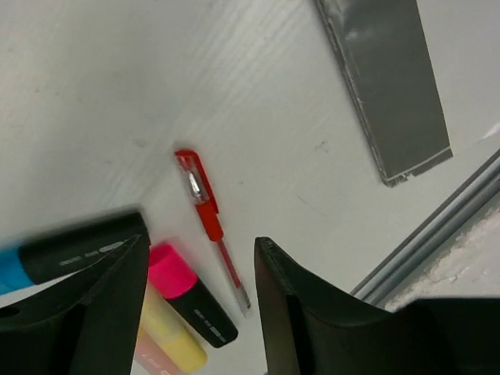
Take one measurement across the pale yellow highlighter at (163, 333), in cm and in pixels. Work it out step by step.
True size ≈ 2.2 cm
Edges: (155, 341), (179, 321)
Size in the image = sqrt((179 - 155)^2 + (341 - 321)^2) = 31 px
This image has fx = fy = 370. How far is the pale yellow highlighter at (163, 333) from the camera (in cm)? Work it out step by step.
Depth = focal length * true size / size in the image = 370 * 2.2 / 31 = 26.3 cm
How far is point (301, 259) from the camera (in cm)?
27.1
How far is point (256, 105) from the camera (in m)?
0.205
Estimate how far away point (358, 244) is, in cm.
27.4
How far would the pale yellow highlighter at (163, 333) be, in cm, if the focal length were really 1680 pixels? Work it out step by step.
Depth = focal length * true size / size in the image = 1680 * 2.2 / 31 = 119.2 cm
